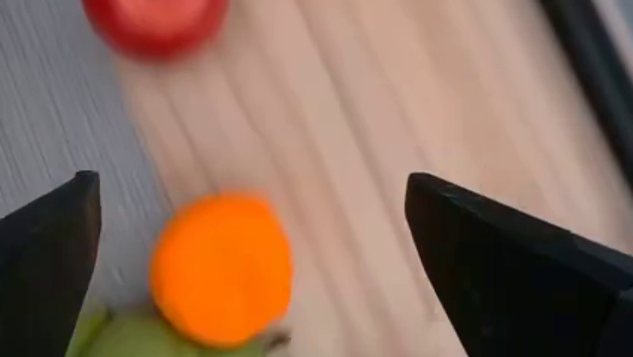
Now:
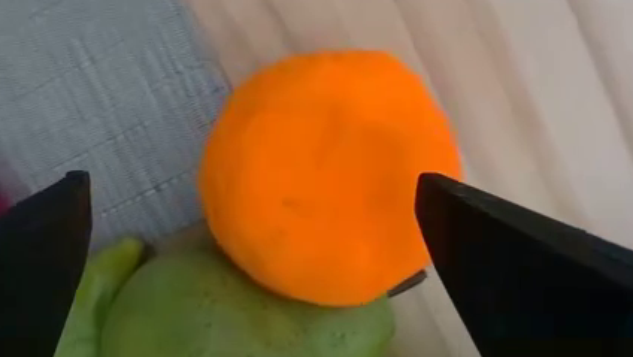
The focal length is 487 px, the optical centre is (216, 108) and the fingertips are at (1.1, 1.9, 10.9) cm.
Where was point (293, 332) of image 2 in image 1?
out of view
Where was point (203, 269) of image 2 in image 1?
[149, 324]
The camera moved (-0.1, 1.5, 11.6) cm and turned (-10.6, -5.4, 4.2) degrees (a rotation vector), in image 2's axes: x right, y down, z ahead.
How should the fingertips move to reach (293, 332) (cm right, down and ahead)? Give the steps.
In image 1: out of view, so can't triangulate
Depth ≈ 13.8 cm
Right of the camera = (x - centre x) × depth / focal length = (293 - 216) × 13.8 / 487 = 2.2 cm
Down from the camera = (y - centre y) × depth / focal length = (332 - 108) × 13.8 / 487 = 6.3 cm
From the fingertips = (right, down, depth) - fingertips = (2.2, 6.3, 13.8) - (1.1, 1.9, 10.9) = (1.1, 4.4, 2.9) cm
Would the fingertips close on that exact spot? no
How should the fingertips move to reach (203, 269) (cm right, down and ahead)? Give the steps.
In image 1: (149, 324)
Lens distortion: small
Corrected for the turn = (149, 324) rotated by (10.6, 5.4, -4.2) degrees = (210, 225)
Shift in y = 225 - 269 = -44 px
Pixels from centre = 225 - 108 = 117 px
Depth = (focal length × move down - pixels from centre × move ahead) / shift = (487 × 1.5 - 117 × 11.6) / (-44) = (730.5 - 1357.2) / (-44) = -626.7 / (-44) = 14.2 cm
Right of the camera = (x - centre x) × depth / focal length = (203 - 216) × 14.2 / 487 = -0.4 cm
Down from the camera = (y - centre y) × depth / focal length = (269 - 108) × 14.2 / 487 = 4.7 cm
From the fingertips = (right, down, depth) - fingertips = (-0.4, 4.7, 14.2) - (1.1, 1.9, 10.9) = (-1.5, 2.8, 3.3) cm
Would the fingertips close on that exact spot? no
